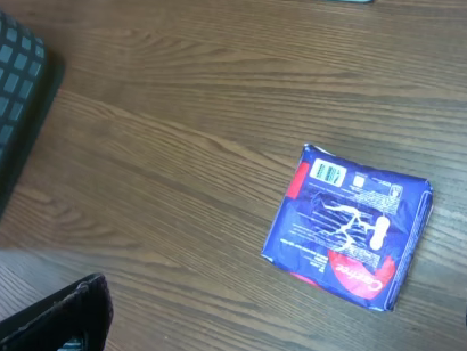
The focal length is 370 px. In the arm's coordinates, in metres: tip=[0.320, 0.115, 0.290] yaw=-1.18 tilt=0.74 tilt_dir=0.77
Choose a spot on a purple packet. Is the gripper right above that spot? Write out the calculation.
Purple packet: pixel (350, 221)
Spot straight below the gripper: (377, 267)
Offset right in the picture ≈ -0.022 m
Offset up in the picture ≈ 0.038 m
Picture right, in the arm's axes = (cos(yaw), sin(yaw)) = (cos(-1.18), sin(-1.18)) = (0.381, -0.925)
Picture up, in the arm's axes = (-sin(yaw), cos(yaw)) = (0.925, 0.381)
Move = offset right * picture right + offset up * picture up = -0.022 * (0.381, -0.925) + 0.038 * (0.925, 0.381) = (0.027, 0.035) m
New position = tip + move = (0.320, 0.115) + (0.027, 0.035) = (0.347, 0.150) m
Distance to move = sqrt(0.027^2 + 0.035^2) = 0.044 m
Lined up (within 0.02 m)? 0.044 >= 0.02, so no
